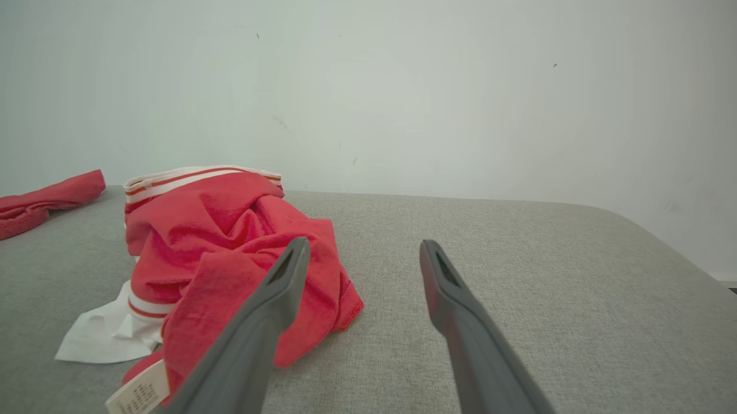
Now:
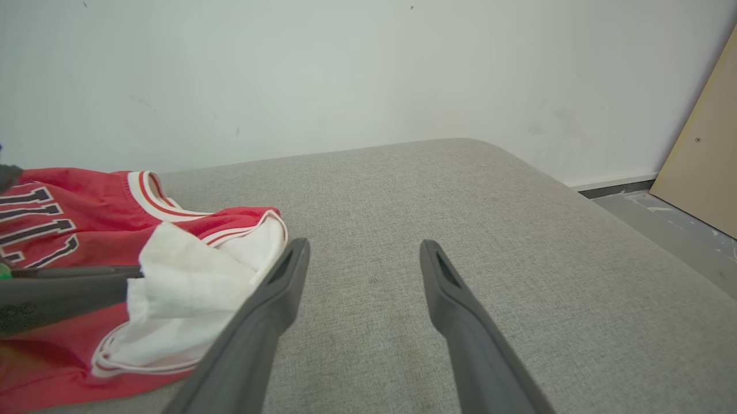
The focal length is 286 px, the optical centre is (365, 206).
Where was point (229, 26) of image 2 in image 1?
[370, 66]
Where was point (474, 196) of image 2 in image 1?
[630, 290]
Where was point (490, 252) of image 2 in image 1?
[663, 371]
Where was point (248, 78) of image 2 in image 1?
[375, 114]
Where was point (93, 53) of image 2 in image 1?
[253, 76]
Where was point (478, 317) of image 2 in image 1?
on the gripper
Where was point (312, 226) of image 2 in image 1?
hidden
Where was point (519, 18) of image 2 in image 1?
[676, 84]
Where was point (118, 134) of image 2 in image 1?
[255, 146]
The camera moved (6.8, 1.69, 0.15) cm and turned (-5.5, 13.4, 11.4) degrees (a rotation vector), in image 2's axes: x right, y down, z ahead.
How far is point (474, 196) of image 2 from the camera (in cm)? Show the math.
In image 1: (630, 290)
Lens distortion: too large to triangulate
Estimated depth ≈ 29.7 cm
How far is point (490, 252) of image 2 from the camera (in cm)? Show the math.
In image 1: (663, 371)
Lens distortion: too large to triangulate
Estimated depth ≈ 22.6 cm
